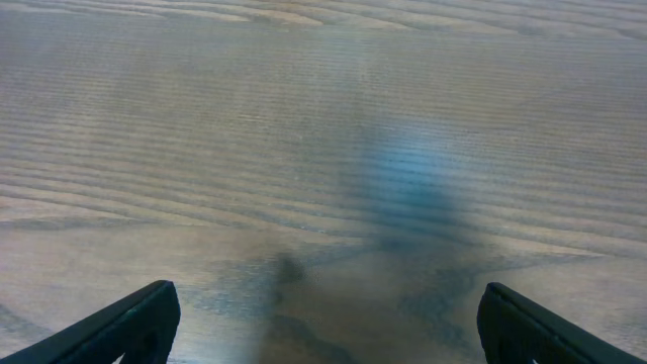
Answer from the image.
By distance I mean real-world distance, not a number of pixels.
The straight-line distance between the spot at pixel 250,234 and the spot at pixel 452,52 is 20 centimeters.
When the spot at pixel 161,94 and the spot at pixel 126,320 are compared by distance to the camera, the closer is the spot at pixel 126,320.
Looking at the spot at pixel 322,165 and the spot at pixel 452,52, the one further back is the spot at pixel 452,52.
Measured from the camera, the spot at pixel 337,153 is 21 centimeters away.
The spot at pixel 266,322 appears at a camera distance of 17 centimeters.
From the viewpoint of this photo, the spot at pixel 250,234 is 19 centimeters away.
